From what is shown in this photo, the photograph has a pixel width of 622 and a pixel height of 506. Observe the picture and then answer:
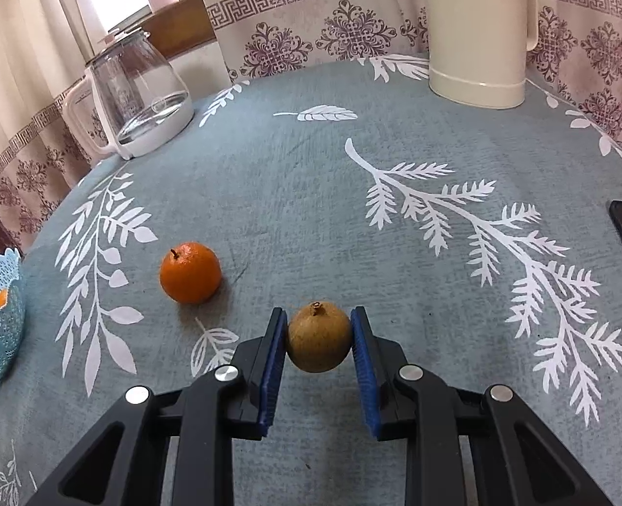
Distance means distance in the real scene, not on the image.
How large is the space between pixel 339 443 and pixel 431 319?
0.075 m

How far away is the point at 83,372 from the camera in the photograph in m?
0.167

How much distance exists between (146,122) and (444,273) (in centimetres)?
47.7

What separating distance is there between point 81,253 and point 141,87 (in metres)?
0.285

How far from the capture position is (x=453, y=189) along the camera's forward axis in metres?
0.192

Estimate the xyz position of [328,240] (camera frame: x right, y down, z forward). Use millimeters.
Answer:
(11, -8, 192)

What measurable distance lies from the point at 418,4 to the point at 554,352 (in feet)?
1.871

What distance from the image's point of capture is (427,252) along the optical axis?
0.166 m

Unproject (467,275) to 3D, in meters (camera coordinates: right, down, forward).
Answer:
(0.086, 0.013, 0.149)

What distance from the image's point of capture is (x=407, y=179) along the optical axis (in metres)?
0.208

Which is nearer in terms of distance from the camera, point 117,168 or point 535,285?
point 535,285

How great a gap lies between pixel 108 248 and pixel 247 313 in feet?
0.639

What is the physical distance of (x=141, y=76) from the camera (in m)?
0.356

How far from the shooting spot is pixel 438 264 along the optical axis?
15.9 cm

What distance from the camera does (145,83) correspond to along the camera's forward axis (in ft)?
1.219

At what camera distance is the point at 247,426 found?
64mm

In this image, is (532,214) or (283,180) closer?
(532,214)

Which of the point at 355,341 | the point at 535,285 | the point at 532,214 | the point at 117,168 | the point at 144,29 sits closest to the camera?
the point at 355,341

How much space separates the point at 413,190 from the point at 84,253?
334 mm

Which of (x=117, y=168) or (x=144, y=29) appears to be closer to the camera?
(x=117, y=168)

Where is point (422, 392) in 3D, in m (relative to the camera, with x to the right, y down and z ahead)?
(0.028, 0.036, 0.067)

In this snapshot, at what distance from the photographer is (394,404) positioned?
0.223 feet

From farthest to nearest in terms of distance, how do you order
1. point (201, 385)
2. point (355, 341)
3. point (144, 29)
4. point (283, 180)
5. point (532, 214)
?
point (144, 29) → point (283, 180) → point (532, 214) → point (355, 341) → point (201, 385)
